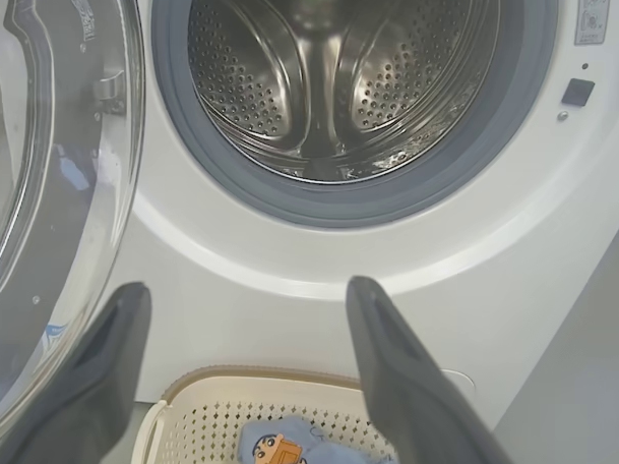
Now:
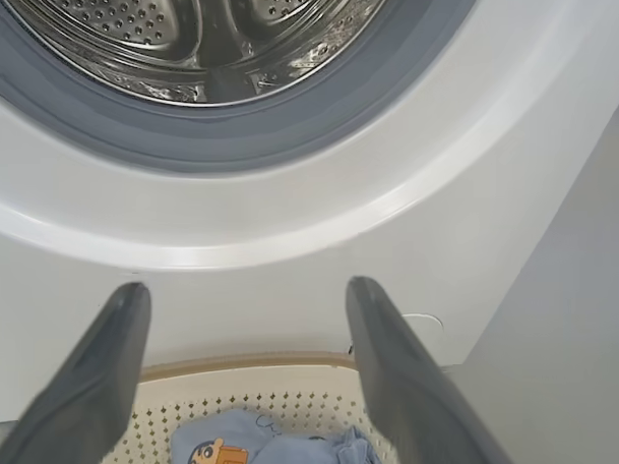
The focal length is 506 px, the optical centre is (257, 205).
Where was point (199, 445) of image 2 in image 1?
[264, 436]
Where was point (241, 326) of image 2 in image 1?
[309, 352]
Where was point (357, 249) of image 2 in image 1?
[411, 300]
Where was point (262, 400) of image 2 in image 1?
[317, 416]
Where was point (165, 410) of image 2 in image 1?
[239, 407]
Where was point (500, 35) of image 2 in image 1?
[531, 159]
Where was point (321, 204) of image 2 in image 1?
[386, 263]
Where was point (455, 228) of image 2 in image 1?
[489, 301]
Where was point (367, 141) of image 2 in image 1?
[426, 221]
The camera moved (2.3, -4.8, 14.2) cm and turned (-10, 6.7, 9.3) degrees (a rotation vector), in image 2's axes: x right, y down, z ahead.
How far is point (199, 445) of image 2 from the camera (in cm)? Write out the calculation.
Same point in image 1: (264, 436)
Lens distortion: small
Without the rotation = (264, 436) rotated by (10, -6.7, -9.3) degrees = (234, 337)
Parallax in y = 337 − 445 = -108 px
Pixels from centre = 337 − 205 = 132 px
Depth = (focal length × move down − pixels from centre × move ahead) ÷ parallax = (506 × (-4.8) − 132 × 14.2) ÷ (-108) = (-2428.8 − 1874.4) ÷ (-108) = -4303.2 ÷ (-108) = 39.8 cm
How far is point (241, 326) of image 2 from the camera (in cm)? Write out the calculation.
Same point in image 1: (309, 352)
Lens distortion: small
Without the rotation = (309, 352) rotated by (10, -6.7, -9.3) degrees = (264, 254)
Parallax in y = 254 − 326 = -72 px
Pixels from centre = 254 − 205 = 49 px
Depth = (focal length × move down − pixels from centre × move ahead) ÷ parallax = (506 × (-4.8) − 49 × 14.2) ÷ (-72) = (-2428.8 − 695.8) ÷ (-72) = -3124.6 ÷ (-72) = 43.4 cm
